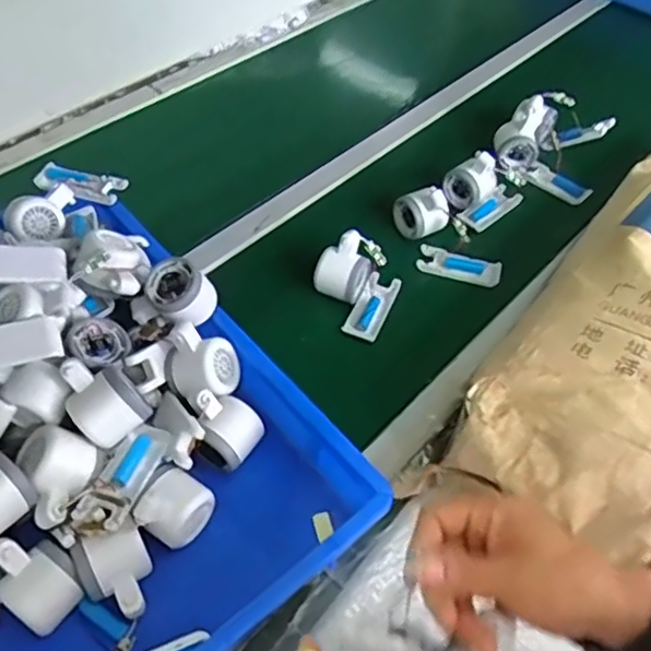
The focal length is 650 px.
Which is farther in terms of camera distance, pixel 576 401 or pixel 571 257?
pixel 571 257

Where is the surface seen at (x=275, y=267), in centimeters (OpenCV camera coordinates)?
(-5.8, -6.8, 75.5)

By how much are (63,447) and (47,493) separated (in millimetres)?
39

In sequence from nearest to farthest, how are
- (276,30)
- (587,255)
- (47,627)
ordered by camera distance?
(47,627) < (587,255) < (276,30)

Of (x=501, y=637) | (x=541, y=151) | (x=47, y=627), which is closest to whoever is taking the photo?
(x=501, y=637)

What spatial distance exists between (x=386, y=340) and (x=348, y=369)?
2.19 inches

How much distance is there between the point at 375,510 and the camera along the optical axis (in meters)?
0.553

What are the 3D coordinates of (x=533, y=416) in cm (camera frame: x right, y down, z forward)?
(19.0, 8.3, 58.9)

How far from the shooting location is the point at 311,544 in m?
0.589

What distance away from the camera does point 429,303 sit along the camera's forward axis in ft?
2.582

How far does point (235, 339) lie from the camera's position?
66.0 centimetres

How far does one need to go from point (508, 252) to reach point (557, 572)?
0.555 m

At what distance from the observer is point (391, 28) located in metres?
1.667

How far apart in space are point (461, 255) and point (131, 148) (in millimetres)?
674

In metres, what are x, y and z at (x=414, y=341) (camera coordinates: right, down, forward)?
(0.104, 0.019, 0.755)

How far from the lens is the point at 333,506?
2.026ft

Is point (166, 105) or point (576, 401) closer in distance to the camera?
point (576, 401)

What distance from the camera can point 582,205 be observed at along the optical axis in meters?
0.932

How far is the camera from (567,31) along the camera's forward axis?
1284 mm

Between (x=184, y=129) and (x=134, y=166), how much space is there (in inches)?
4.43

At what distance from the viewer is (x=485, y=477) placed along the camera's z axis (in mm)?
574

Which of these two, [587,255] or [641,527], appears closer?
[641,527]

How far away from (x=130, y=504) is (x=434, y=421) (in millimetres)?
317
